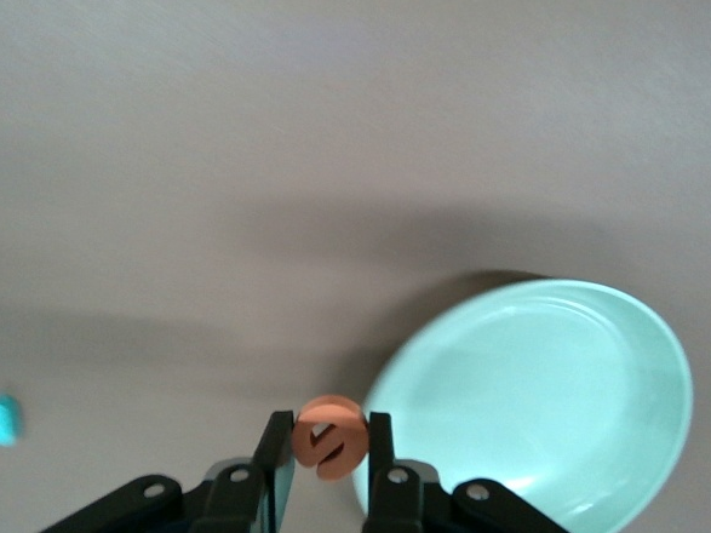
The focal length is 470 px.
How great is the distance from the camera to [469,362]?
266mm

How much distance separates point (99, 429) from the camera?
0.853 feet

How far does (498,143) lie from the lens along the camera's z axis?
9.39 inches

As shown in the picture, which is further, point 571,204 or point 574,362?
point 574,362

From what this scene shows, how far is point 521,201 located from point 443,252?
4.9 centimetres

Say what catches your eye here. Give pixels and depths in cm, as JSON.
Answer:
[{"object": "green plate", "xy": [544, 397], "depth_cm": 28.1}]

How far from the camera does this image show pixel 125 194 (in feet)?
0.742

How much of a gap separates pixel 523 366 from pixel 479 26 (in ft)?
0.606

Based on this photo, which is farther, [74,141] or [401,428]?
[401,428]

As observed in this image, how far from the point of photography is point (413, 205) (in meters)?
0.243

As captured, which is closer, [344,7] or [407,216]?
[344,7]

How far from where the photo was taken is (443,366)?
26.5 cm

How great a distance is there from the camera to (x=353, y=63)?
22.1cm

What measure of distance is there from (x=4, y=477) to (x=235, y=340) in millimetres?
153

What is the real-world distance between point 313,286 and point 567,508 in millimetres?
224

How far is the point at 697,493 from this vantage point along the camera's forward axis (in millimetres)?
324

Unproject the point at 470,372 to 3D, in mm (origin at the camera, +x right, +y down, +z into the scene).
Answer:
(66, 61, 269)

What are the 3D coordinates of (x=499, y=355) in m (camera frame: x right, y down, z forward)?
(0.083, 0.051, 0.268)
